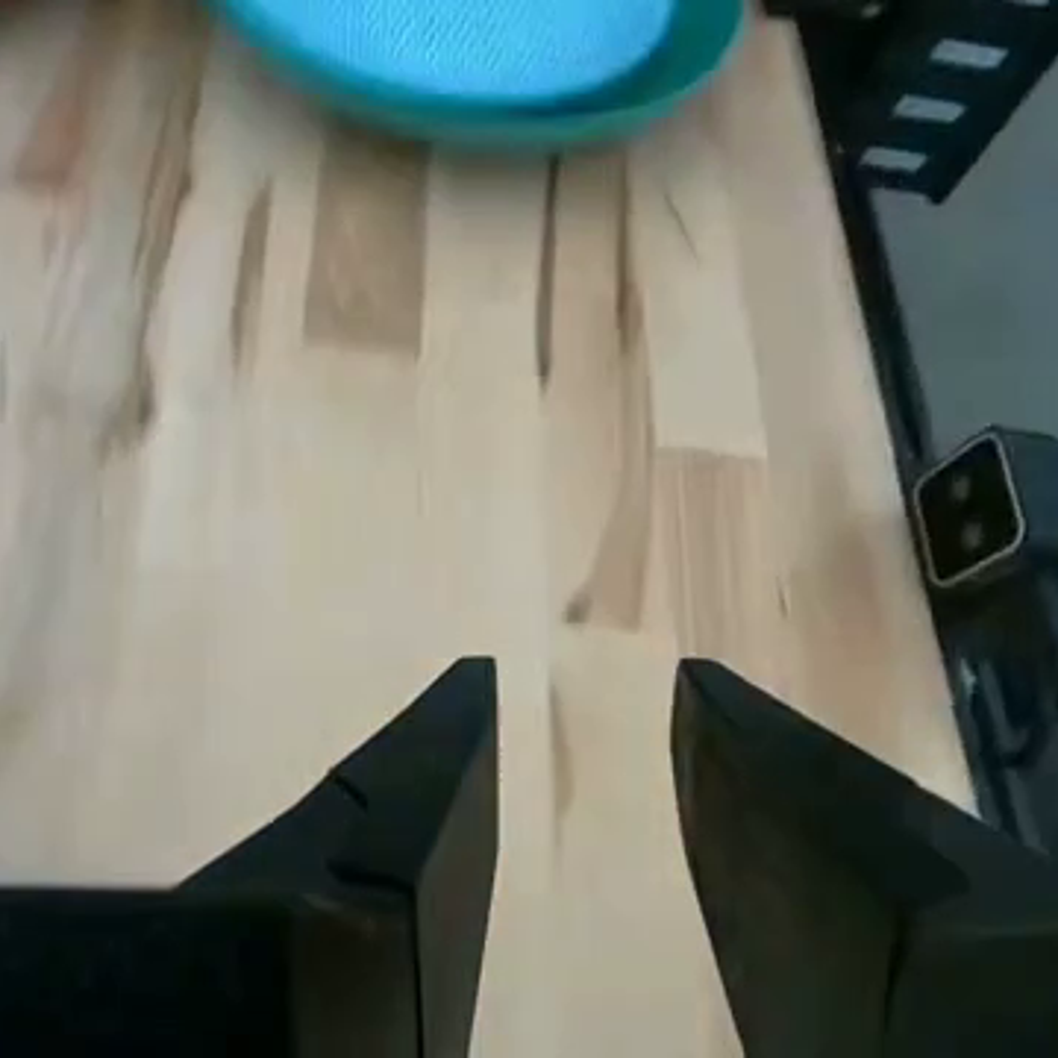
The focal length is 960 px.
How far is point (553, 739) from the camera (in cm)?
29.9
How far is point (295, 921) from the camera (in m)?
0.037
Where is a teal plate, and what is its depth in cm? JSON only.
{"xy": [492, 86], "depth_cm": 39.7}
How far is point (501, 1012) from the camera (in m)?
0.261
